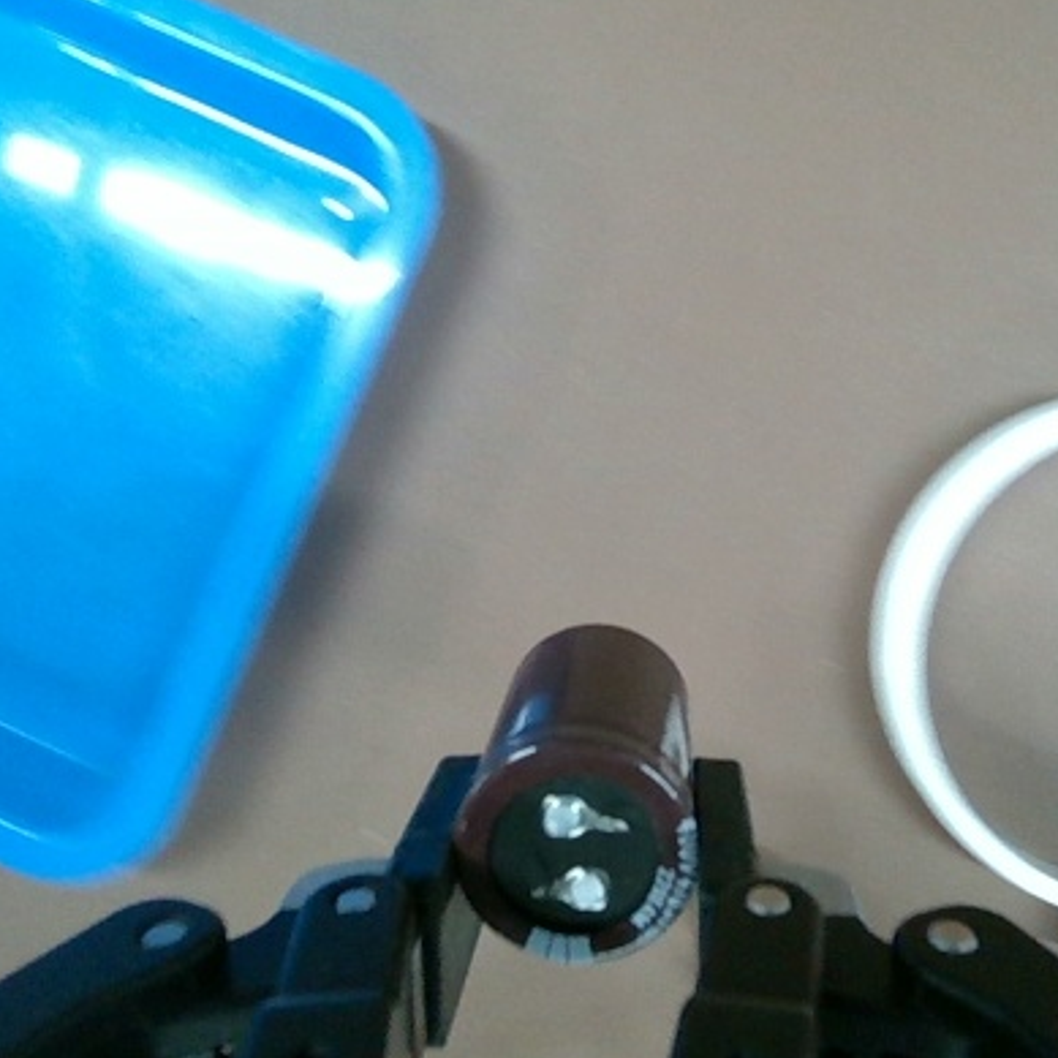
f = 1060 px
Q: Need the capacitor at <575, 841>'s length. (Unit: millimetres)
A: 49 millimetres
